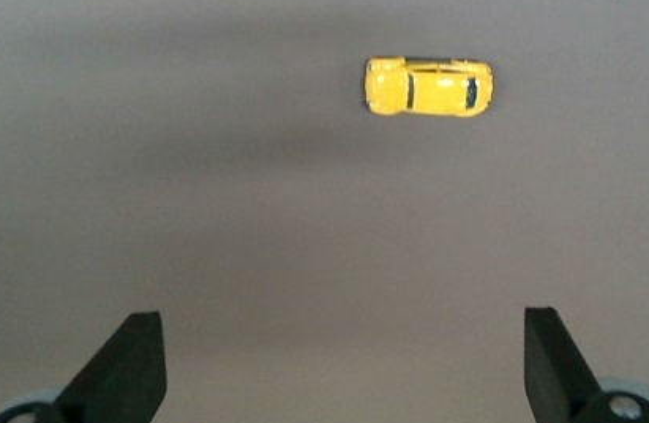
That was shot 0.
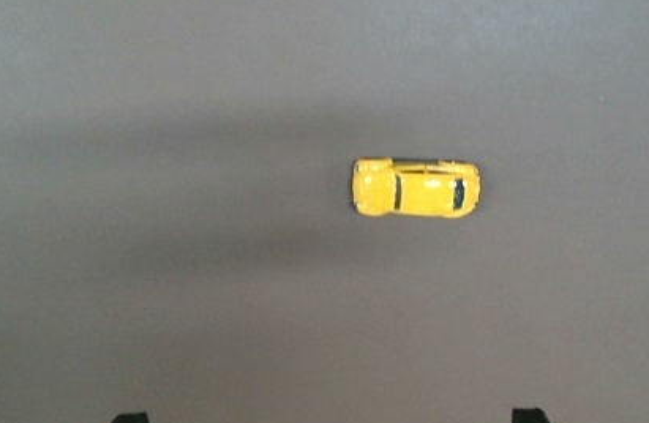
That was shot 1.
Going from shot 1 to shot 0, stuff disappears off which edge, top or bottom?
top
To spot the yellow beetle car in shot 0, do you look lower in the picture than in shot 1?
no
